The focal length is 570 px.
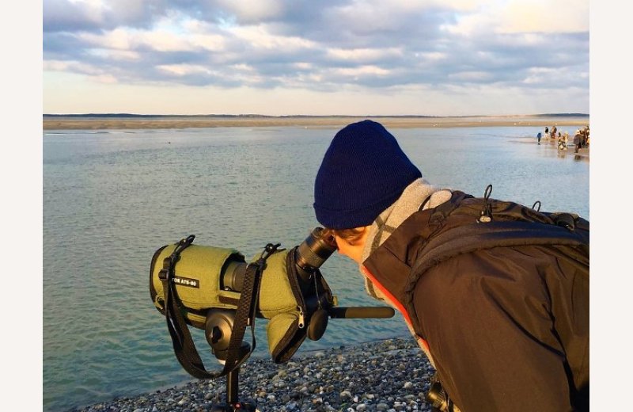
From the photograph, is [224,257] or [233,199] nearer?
[224,257]

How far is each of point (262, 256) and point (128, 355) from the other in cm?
482

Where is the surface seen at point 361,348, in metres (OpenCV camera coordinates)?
(0.51, 1.60, 6.44)

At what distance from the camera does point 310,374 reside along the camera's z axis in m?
5.61

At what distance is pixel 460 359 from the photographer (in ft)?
4.12

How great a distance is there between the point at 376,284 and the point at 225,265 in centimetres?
83

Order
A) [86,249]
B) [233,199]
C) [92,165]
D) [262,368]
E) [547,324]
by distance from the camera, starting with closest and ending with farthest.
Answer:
[547,324]
[262,368]
[86,249]
[233,199]
[92,165]

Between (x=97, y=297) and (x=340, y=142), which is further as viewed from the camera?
(x=97, y=297)

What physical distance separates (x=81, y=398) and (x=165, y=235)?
519 centimetres

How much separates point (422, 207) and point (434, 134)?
54.3 m

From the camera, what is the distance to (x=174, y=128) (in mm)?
70500

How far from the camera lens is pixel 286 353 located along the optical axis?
2.19 metres

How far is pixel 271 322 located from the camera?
2.15 metres

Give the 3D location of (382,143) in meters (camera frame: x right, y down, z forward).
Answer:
(0.20, -0.19, 1.75)

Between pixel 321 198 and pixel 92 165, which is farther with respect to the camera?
pixel 92 165

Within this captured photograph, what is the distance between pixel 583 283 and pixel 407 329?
612 centimetres

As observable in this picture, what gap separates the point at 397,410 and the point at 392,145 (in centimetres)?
343

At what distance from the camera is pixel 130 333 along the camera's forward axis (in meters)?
6.76

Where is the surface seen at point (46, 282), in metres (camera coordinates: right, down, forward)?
(-3.90, 1.10, 8.27)

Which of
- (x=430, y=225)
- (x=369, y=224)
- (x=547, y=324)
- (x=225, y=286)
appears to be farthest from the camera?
(x=225, y=286)

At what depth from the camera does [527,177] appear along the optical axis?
19031 mm

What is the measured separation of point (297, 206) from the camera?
13273 mm

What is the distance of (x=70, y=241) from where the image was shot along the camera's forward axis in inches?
414
